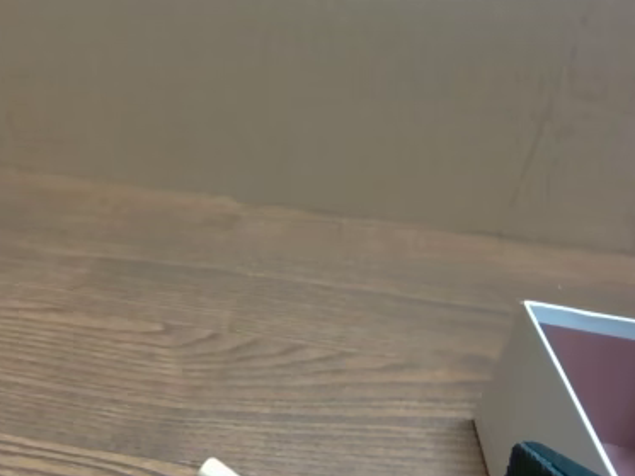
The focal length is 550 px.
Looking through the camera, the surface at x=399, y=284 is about 0.510 m away.
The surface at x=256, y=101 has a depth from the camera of 0.570 m.
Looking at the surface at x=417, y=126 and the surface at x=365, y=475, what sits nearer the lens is the surface at x=365, y=475.
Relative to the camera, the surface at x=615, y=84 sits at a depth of 0.576 m.
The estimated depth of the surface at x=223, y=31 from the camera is 0.539 m.
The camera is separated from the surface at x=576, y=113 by 0.587 m.
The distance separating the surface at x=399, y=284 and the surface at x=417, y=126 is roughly 0.176 m.
